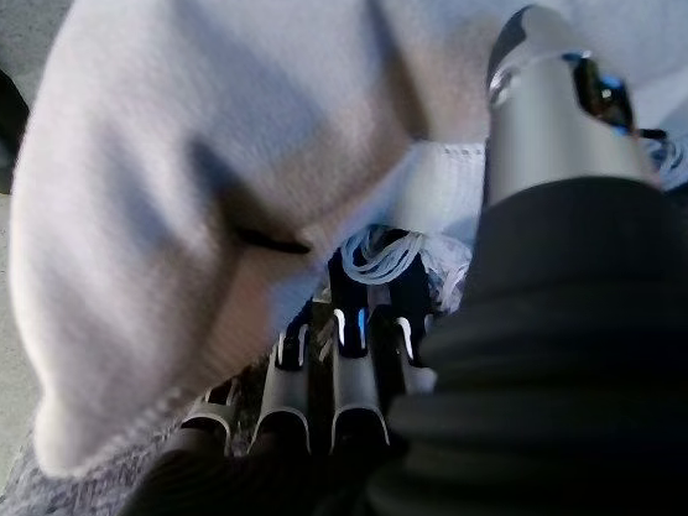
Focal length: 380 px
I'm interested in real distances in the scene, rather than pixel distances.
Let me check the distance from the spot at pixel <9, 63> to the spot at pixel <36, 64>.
20 millimetres
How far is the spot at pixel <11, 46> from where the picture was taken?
298 millimetres
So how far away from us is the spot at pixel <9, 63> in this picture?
301 millimetres
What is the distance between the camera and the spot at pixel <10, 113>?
304 millimetres
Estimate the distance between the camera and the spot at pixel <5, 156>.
308 millimetres
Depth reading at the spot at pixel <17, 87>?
308 millimetres
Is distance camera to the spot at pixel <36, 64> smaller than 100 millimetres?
no
